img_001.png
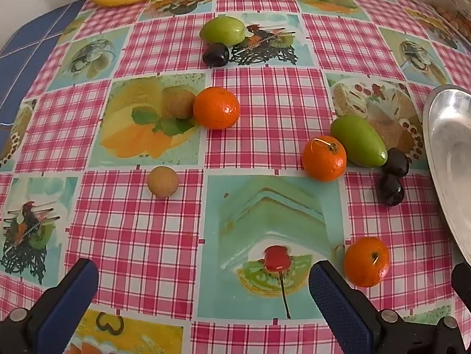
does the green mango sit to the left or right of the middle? right
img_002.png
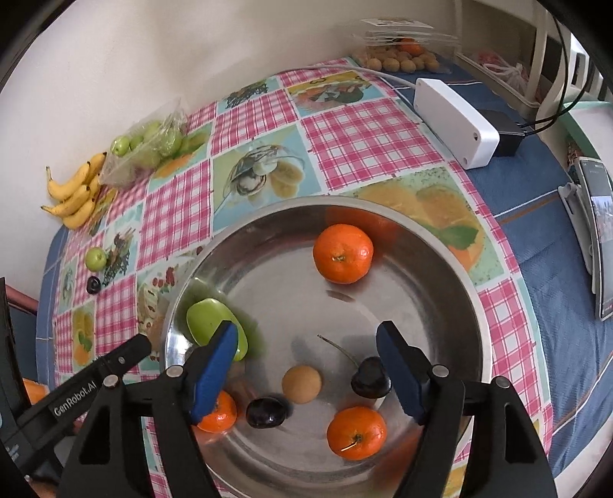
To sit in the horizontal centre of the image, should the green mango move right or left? right
